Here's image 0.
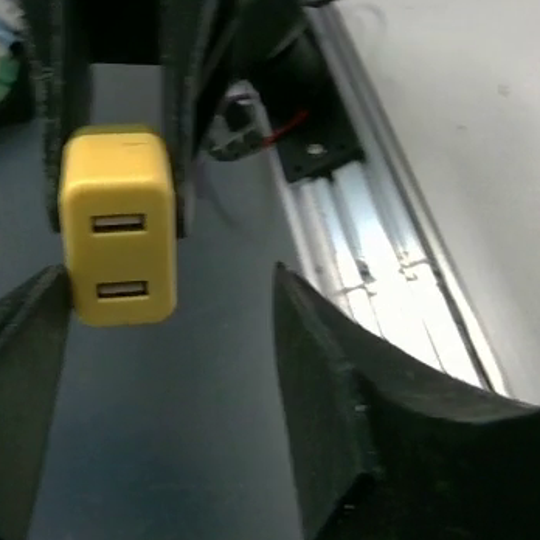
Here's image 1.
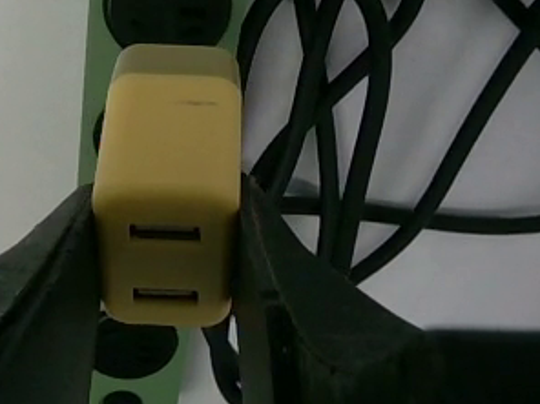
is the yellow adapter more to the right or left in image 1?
left

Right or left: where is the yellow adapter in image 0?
left

